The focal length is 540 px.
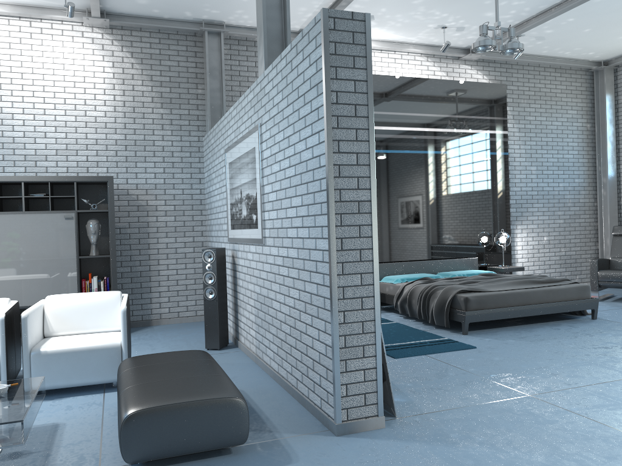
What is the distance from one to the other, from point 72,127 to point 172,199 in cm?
151

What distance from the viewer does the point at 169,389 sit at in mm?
3015

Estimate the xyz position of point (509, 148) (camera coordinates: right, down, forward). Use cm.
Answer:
(336, -144, 912)

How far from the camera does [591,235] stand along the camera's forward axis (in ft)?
32.0

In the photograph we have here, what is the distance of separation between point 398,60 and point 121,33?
4.07 metres

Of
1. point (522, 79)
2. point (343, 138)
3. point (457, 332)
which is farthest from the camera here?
point (522, 79)

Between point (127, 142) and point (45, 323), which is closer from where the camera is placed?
point (45, 323)

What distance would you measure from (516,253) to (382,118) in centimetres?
336

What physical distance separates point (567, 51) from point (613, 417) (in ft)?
24.1

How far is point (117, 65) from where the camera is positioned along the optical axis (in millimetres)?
6984

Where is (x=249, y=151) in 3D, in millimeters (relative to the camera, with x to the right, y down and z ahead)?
(-548, -728, 4833)

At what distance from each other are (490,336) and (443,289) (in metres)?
0.78

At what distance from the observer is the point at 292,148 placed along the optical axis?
375 centimetres

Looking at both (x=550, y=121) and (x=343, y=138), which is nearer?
(x=343, y=138)

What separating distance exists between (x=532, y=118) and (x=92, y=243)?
735cm

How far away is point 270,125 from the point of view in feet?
13.9

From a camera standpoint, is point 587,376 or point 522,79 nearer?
point 587,376

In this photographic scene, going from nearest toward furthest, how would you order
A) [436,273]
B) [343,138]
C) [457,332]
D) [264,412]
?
[343,138], [264,412], [457,332], [436,273]

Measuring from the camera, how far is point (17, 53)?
6.59 m

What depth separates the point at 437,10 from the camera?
23.0ft

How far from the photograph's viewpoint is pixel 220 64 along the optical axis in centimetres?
723

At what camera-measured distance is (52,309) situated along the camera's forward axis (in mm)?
4649

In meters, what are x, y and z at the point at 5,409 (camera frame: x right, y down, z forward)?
(-1.65, 0.95, 2.91)
